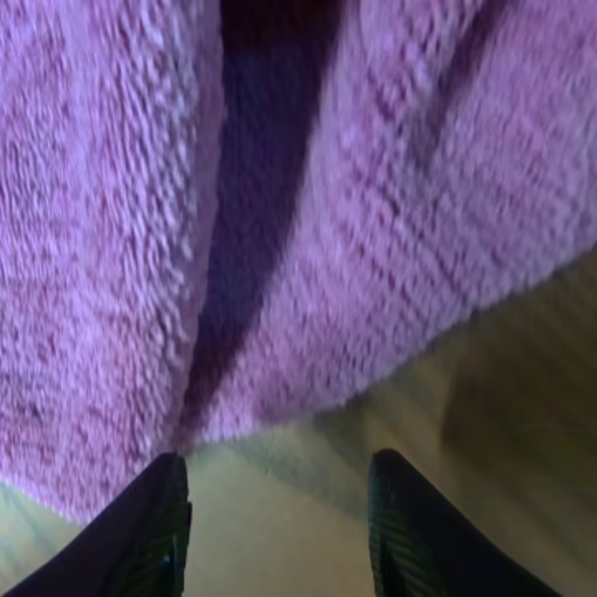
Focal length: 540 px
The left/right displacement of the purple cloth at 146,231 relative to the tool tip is 0.023 m left.
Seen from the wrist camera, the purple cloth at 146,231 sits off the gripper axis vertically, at 0.040 m up.
